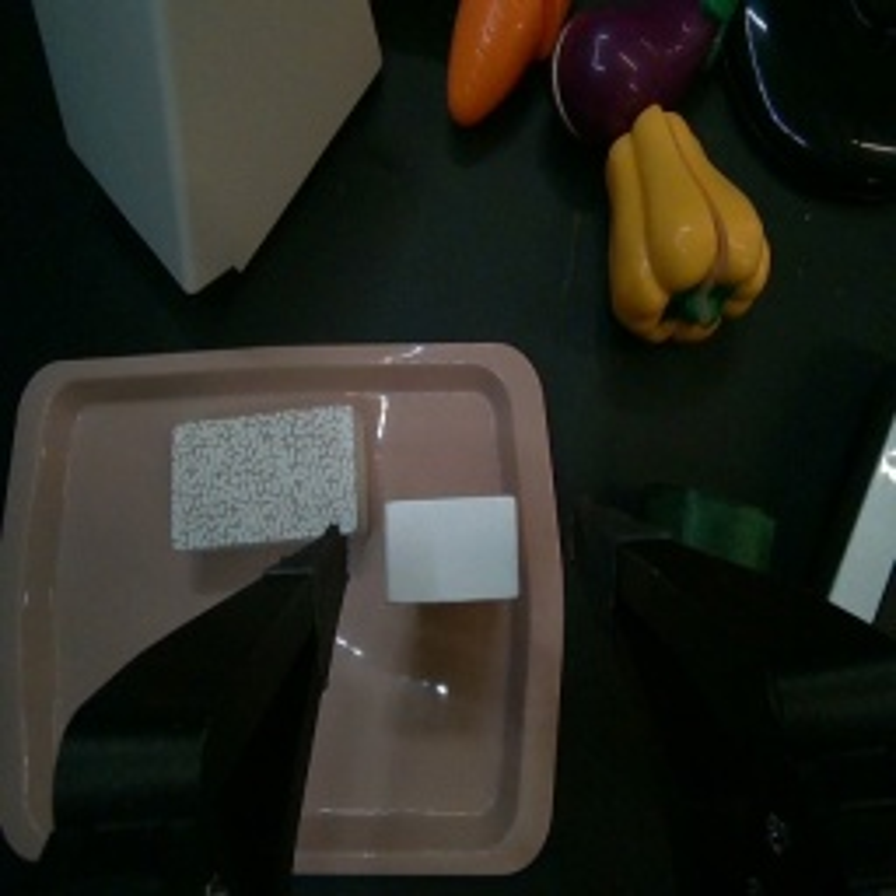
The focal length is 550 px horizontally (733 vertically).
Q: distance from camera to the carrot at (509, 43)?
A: 0.189 metres
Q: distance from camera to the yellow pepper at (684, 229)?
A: 0.160 metres
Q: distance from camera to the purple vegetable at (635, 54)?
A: 0.179 metres
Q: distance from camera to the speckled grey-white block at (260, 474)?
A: 0.180 metres
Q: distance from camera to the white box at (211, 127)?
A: 0.168 metres
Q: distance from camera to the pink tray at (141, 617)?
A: 0.200 metres
